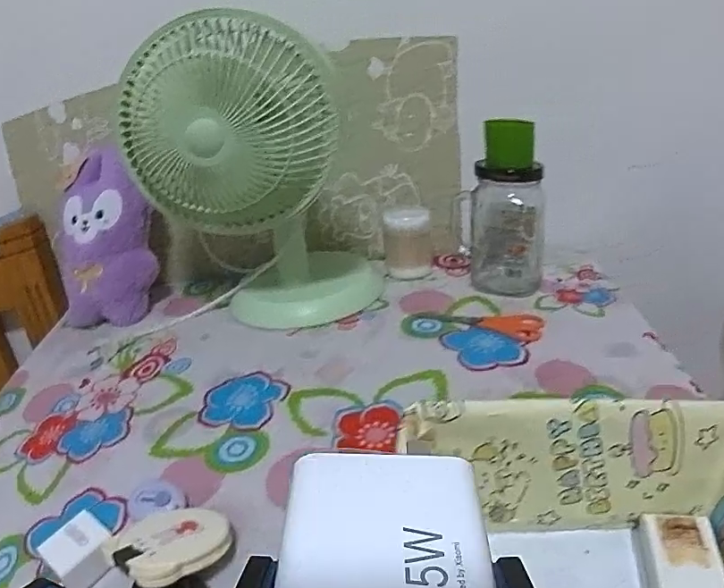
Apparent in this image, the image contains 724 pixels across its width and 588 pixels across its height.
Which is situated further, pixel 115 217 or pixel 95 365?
pixel 115 217

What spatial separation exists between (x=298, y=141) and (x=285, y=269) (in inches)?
7.30

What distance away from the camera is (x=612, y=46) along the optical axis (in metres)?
0.595

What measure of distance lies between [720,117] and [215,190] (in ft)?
2.112

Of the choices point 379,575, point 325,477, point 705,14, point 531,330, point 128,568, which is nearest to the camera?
point 379,575

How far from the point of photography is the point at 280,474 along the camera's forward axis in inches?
14.26

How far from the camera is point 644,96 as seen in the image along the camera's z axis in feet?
2.028

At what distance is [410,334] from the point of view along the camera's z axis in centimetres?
52.4

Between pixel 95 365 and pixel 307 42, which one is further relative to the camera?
pixel 95 365

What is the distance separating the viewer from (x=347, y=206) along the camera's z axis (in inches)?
27.31

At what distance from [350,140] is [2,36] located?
0.506 metres

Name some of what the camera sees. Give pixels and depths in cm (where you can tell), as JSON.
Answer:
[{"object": "small white charger", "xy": [76, 545], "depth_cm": 28.6}, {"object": "small jar", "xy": [408, 245], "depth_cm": 63.0}, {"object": "flowered table", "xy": [246, 392], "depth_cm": 46.1}, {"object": "green desk fan", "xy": [236, 177], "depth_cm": 46.0}, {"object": "green-lidded glass jar", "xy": [504, 222]}, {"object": "purple plush", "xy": [103, 239], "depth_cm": 59.9}]

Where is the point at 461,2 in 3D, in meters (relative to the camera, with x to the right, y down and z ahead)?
(0.110, -0.356, 0.586)

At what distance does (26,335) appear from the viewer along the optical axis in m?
0.749

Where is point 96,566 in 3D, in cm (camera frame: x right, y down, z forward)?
(-17.0, 16.0, 28.6)

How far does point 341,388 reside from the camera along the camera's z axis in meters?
0.454

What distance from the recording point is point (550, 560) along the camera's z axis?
262 millimetres

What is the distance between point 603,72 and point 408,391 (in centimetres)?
48.3
